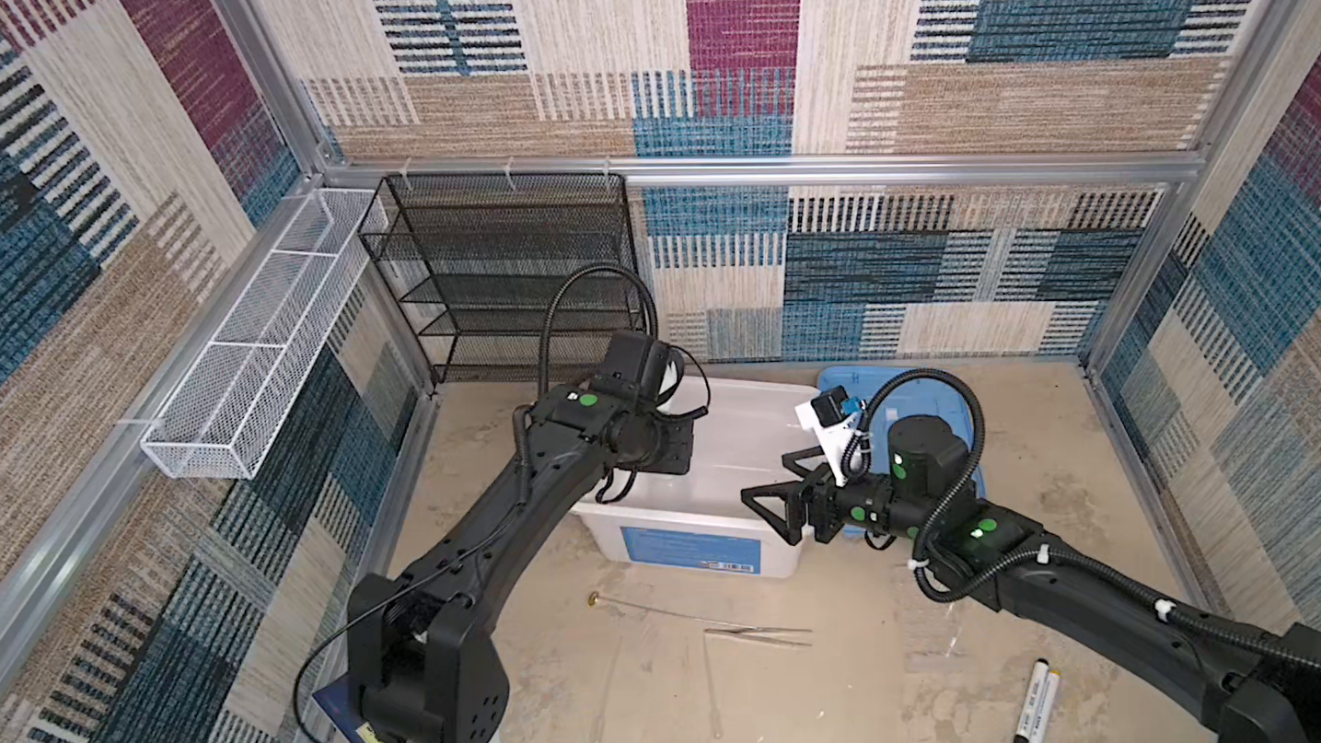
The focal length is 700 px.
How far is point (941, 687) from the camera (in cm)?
87.5
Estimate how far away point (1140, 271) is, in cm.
111.4
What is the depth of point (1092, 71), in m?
0.899
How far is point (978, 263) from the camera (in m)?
1.142
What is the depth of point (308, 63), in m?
0.860
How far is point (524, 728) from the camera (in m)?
0.842
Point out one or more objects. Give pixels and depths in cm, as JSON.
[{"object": "long metal spatula rod", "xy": [595, 598], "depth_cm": 94.8}, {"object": "metal tweezers", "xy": [745, 631], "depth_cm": 91.9}, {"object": "clear test tube rack", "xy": [933, 644], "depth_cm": 89.4}, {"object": "black mesh shelf rack", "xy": [511, 277], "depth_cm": 112.3}]
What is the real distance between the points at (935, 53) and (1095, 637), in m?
0.720
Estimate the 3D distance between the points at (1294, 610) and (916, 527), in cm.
55.0
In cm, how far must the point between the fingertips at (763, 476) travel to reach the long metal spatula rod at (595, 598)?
33.3
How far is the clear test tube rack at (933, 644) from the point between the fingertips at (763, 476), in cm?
33.7
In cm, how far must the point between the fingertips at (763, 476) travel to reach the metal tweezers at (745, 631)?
25.8
